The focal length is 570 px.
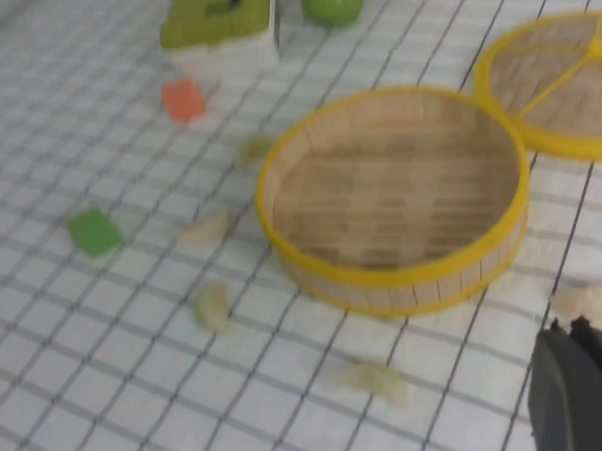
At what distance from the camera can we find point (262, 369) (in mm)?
452

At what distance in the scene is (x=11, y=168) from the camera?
723mm

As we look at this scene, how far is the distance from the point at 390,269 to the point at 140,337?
230 millimetres

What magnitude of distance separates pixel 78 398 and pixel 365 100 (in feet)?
1.176

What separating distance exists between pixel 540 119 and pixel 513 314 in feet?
0.640

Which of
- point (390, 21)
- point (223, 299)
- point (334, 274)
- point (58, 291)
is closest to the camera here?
point (334, 274)

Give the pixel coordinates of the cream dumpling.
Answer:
[593, 302]

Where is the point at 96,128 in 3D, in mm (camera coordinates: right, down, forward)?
(-249, -118, 725)

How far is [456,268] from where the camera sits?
0.399m

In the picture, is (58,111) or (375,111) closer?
(375,111)

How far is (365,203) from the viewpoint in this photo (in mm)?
488

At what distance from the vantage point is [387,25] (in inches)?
27.31

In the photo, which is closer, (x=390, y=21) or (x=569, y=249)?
(x=569, y=249)

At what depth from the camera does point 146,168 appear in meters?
0.649

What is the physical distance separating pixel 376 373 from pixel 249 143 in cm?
31.6

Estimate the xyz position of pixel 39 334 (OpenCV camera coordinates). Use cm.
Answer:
(-23.9, 10.0, 54.5)

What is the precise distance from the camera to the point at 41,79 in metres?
0.842

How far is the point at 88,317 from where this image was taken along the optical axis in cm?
53.9
